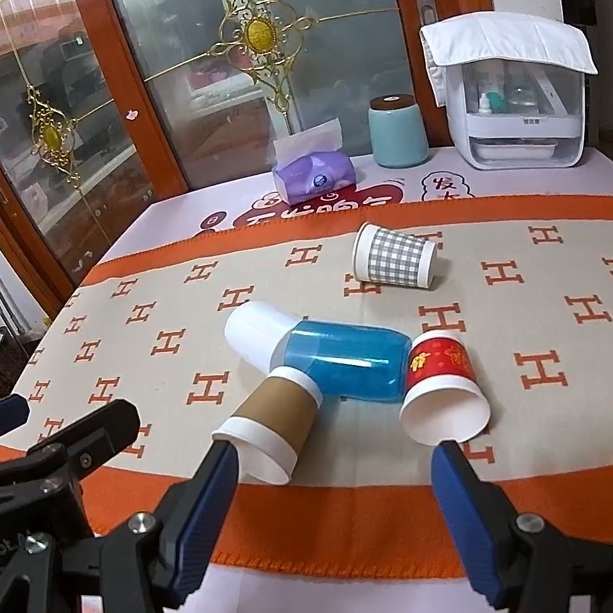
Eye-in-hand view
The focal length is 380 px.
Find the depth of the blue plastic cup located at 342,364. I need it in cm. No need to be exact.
32 cm or so.

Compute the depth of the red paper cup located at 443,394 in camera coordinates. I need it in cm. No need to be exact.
Estimated at 27 cm.

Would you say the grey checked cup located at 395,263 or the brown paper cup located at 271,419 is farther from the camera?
The grey checked cup is further.

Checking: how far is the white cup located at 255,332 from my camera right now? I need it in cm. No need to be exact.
Roughly 37 cm.

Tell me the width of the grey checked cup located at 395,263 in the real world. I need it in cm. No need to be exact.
Something like 6 cm.

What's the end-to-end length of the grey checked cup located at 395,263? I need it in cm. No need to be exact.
That's around 9 cm.

